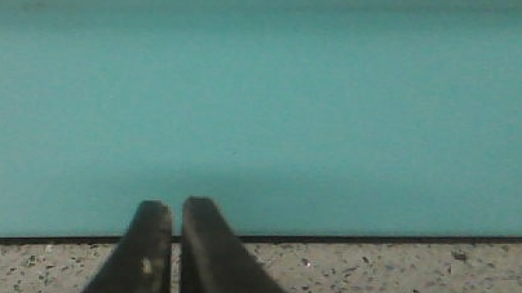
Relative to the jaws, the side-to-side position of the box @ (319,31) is four centimetres to the right.
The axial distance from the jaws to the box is eight centimetres.
